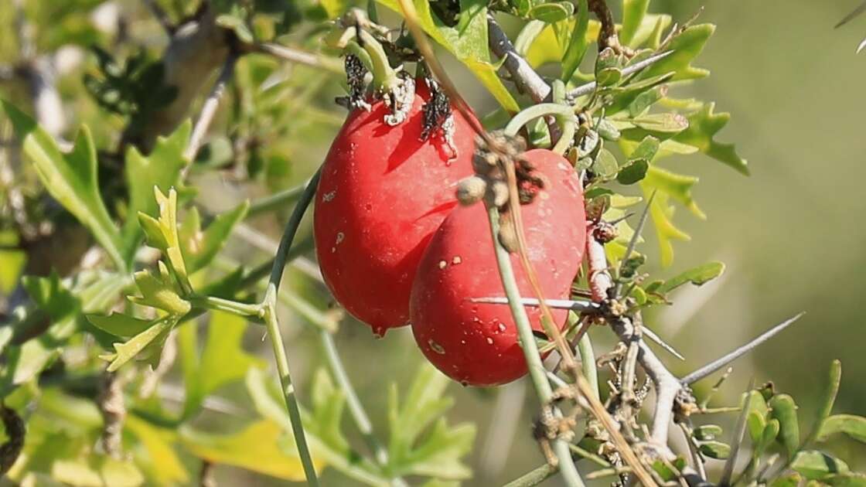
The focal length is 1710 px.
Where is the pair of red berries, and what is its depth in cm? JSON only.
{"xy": [437, 241], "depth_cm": 31.1}
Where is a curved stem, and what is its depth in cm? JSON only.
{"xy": [276, 334], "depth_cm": 32.5}
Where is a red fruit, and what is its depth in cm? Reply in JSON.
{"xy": [384, 206], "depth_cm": 32.0}
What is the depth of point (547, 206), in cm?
30.6
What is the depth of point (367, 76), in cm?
33.5
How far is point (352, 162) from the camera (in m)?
0.326
